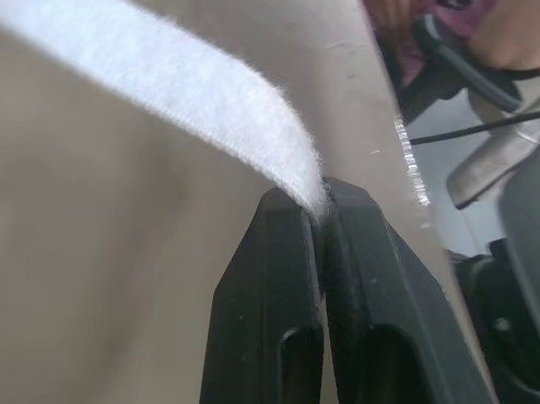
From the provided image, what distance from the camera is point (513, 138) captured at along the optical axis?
79.7cm

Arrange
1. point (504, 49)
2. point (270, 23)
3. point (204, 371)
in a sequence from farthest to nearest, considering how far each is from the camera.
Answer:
point (504, 49)
point (270, 23)
point (204, 371)

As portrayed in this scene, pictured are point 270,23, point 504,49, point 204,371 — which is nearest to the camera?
point 204,371

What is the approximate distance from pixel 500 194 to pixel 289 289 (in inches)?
8.31

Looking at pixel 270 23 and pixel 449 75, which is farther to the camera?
pixel 449 75

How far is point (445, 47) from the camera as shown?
1.971ft

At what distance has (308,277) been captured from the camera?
6.4cm

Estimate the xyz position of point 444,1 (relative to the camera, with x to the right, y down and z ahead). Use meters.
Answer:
(0.301, -0.346, 0.717)

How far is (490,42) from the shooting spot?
0.624 m

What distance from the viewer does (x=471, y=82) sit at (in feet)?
2.058

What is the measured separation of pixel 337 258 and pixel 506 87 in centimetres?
70.7

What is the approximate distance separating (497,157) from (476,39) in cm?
28.3

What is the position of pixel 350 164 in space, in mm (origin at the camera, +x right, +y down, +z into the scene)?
(33, -16, 179)

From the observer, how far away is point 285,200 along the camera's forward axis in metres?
0.077

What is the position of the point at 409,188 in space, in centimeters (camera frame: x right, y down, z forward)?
(6.3, -0.6, 19.4)

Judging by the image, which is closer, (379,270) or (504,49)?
(379,270)

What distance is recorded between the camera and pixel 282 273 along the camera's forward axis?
0.212 ft

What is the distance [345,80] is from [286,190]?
15.0cm

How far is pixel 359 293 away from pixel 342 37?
20.1cm

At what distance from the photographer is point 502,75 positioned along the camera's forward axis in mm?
658

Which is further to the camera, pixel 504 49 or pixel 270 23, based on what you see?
pixel 504 49

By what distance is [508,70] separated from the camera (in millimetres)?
656

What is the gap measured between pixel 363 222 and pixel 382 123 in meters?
0.148
